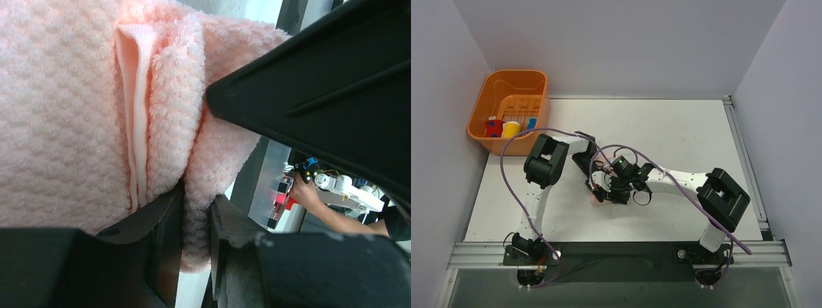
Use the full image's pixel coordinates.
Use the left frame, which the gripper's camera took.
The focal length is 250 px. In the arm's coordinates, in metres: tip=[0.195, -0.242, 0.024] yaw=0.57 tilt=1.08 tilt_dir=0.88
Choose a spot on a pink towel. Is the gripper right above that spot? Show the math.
Pink towel: at (65, 128)
Spot straight below the gripper: (172, 177)
Error right in the image ≈ -0.055 m
Error up in the image ≈ 0.060 m
Image right, in the arm's axes = (cos(yaw), sin(yaw)) = (cos(0.57), sin(0.57)) = (0.842, 0.540)
Image up, in the arm's axes = (-sin(yaw), cos(yaw)) = (-0.540, 0.842)
Move = error right × image right + error up × image up = -0.055 × (0.842, 0.540) + 0.060 × (-0.540, 0.842) = (-0.079, 0.021) m
New position = tip + move = (0.195, -0.242) + (-0.079, 0.021) = (0.116, -0.221) m
Distance to move = √((-0.079)² + 0.021²) = 0.082 m
Lined up (within 0.02 m)? 0.082 ≥ 0.02, so no
